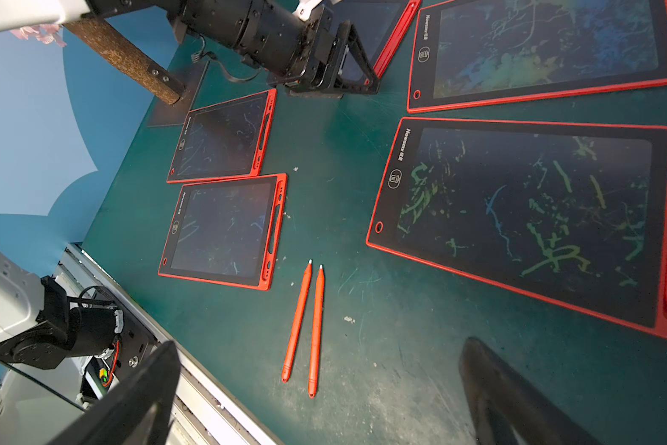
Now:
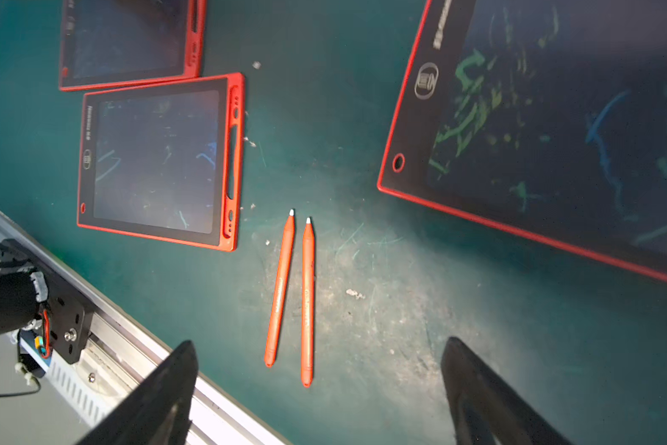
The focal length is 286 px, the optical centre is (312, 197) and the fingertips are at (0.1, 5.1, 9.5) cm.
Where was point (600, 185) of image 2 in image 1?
[497, 239]
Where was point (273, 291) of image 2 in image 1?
[292, 320]
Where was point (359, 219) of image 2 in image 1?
[354, 266]
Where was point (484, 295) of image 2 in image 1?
[436, 317]
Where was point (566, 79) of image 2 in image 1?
[472, 178]
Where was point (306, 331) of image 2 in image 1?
[314, 349]
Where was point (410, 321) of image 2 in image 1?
[388, 339]
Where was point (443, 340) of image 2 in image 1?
[411, 352]
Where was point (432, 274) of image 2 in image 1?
[402, 303]
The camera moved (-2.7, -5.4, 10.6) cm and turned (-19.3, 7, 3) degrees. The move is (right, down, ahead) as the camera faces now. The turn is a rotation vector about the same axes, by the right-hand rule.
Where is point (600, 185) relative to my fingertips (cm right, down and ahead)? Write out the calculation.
Same point in image 1: (497, 239)
Lens distortion: small
Corrected for the turn = (497, 239) rotated by (19.3, -7, -3) degrees = (452, 134)
Parallax in x = 452 - 600 = -148 px
Pixels from centre = 452 - 312 = 140 px
Depth = (focal length × move right - pixels from centre × move ahead) / parallax = (286 × (-2.7) - 140 × 10.6) / (-148) = (-772.2 - 1484) / (-148) = -2256.2 / (-148) = 15.2 cm
Right of the camera = (x - centre x) × depth / focal length = (600 - 312) × 15.2 / 286 = 15.3 cm
Down from the camera = (y - centre y) × depth / focal length = (185 - 197) × 15.2 / 286 = -0.6 cm
From the fingertips = (right, down, depth) - fingertips = (15.3, -0.6, 15.2) - (0.1, 5.1, 9.5) = (15.2, -5.7, 5.7) cm
Would closing now pinch that exact spot? no
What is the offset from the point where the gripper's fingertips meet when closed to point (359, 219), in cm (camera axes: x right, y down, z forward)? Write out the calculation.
Same point in image 1: (354, 266)
Lens distortion: small, but non-square pixels can throw off triangulation
Estimated depth ≈ 20.8 cm
Right of the camera = (x - centre x) × depth / focal length = (359 - 312) × 20.8 / 286 = 3.4 cm
Down from the camera = (y - centre y) × depth / focal length = (219 - 197) × 20.8 / 286 = 1.6 cm
From the fingertips = (right, down, depth) - fingertips = (3.4, 1.6, 20.8) - (0.1, 5.1, 9.5) = (3.3, -3.5, 11.3) cm
Would closing now pinch that exact spot? no
